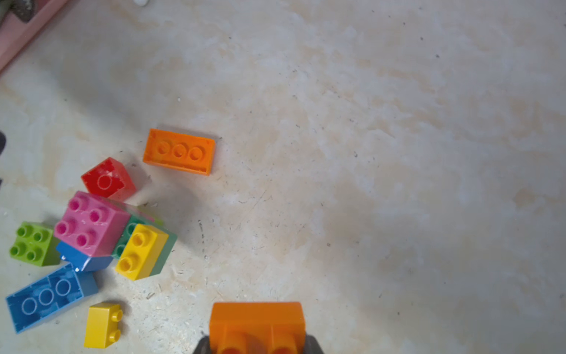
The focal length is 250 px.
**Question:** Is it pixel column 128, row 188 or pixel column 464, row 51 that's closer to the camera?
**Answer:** Going with pixel column 128, row 188.

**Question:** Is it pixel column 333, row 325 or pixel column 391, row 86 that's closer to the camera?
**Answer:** Going with pixel column 333, row 325.

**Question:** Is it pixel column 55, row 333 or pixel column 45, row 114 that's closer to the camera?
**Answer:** Going with pixel column 55, row 333.

